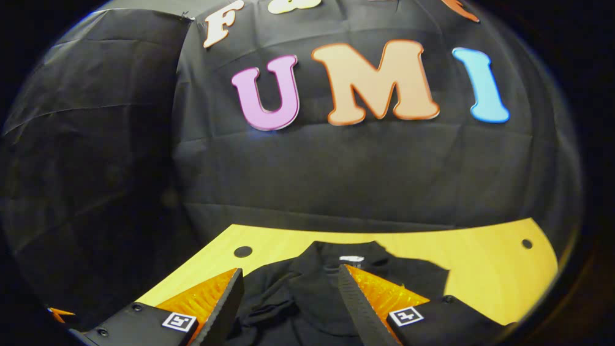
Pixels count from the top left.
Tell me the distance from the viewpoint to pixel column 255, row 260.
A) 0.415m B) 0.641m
A
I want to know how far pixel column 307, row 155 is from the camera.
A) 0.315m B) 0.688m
B
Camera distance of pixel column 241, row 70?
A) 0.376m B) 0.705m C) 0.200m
B
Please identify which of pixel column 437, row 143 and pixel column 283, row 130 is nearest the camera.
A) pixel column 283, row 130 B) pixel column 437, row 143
B
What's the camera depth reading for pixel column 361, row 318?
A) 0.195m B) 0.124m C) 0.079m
C
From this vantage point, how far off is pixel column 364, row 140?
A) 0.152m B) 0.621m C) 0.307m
B
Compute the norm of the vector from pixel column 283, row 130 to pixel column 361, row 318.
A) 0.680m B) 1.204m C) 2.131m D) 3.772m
A
